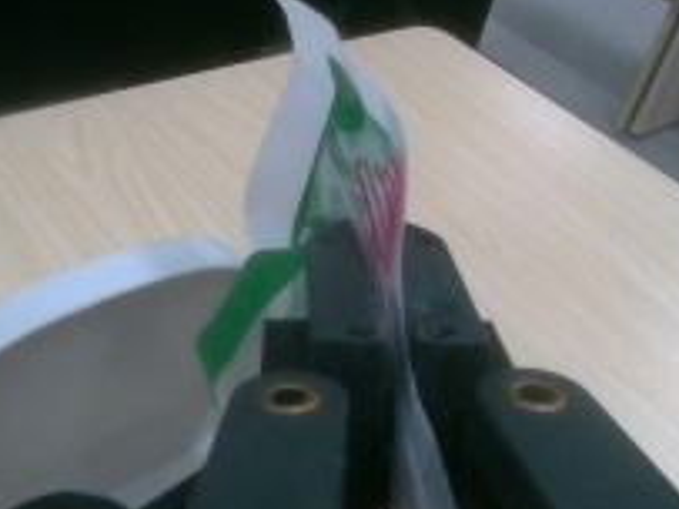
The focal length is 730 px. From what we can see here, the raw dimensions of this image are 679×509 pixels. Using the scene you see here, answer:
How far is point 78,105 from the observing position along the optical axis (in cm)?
48.3

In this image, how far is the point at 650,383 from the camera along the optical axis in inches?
15.05

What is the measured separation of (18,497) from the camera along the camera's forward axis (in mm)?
157

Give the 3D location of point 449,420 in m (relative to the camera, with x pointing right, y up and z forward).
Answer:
(0.012, -0.018, 0.081)

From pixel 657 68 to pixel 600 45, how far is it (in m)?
0.50

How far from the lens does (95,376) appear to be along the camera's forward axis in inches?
5.82

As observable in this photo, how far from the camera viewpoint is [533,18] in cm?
225.5

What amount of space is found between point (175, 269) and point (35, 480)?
0.06 metres

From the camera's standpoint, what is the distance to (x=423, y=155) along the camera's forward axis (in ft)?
1.64

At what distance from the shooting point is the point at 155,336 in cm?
15.1

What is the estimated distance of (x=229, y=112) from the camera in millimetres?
503

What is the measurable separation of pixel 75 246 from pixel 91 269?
10.63 inches

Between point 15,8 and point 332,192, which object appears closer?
point 332,192

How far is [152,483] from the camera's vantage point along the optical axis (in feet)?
0.60

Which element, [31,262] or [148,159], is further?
[148,159]

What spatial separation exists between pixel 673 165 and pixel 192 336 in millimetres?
1790

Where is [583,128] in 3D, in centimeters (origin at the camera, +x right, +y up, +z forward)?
(18.4, 9.6, 55.8)

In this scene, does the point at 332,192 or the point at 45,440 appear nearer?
the point at 332,192

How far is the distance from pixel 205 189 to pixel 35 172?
102 millimetres

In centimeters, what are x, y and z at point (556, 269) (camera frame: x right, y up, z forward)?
(12.7, -0.9, 43.5)

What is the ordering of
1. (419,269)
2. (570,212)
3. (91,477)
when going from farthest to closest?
(570,212)
(91,477)
(419,269)

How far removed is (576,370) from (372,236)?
307 millimetres

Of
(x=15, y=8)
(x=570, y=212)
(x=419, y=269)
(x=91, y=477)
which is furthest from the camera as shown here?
(x=15, y=8)
